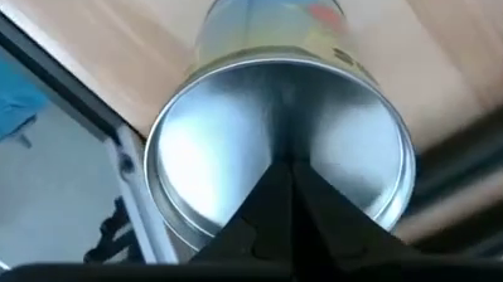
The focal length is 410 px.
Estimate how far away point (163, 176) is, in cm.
11.6
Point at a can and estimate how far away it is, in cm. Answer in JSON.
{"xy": [277, 98], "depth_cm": 10.5}
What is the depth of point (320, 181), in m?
0.09
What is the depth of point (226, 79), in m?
0.10
